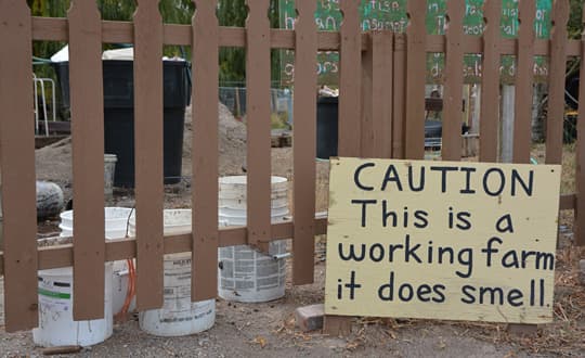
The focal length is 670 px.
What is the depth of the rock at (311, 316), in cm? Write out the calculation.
Edge pixels: (294, 315), (324, 315)
Actual size: about 13.5 cm
Size in pixels = 324 - 294 = 30 px
Distance = focal length * actual size / size in pixels = 670 * 13.5 / 30 = 301.5 cm
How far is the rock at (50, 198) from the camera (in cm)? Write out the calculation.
Edge pixels: (43, 180), (43, 220)
Actual size: about 32.7 cm
Size in pixels = 220 - 180 = 40 px
Distance = focal length * actual size / size in pixels = 670 * 32.7 / 40 = 547.7 cm
